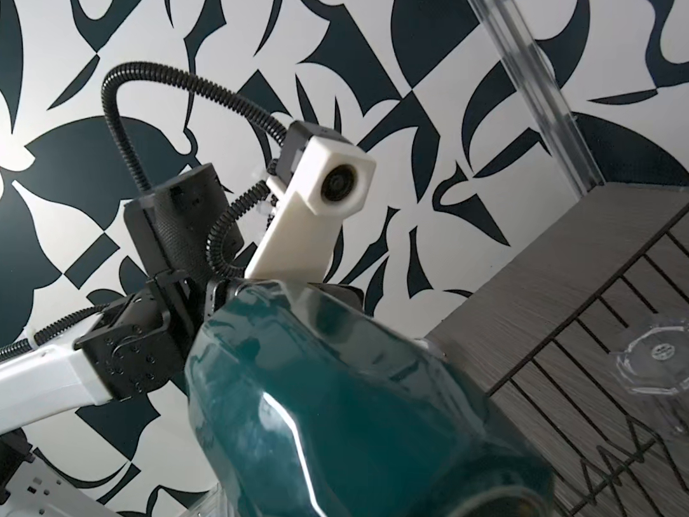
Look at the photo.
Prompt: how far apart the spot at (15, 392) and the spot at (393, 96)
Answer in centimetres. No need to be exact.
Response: ~63 cm

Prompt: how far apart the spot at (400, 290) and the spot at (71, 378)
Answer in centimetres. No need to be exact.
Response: ~59 cm

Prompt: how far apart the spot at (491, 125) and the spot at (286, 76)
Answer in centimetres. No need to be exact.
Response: ~34 cm

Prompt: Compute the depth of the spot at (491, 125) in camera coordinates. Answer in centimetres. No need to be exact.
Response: ~77 cm

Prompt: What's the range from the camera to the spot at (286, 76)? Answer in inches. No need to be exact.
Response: ~26 in

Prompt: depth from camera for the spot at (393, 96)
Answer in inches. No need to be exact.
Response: ~28 in

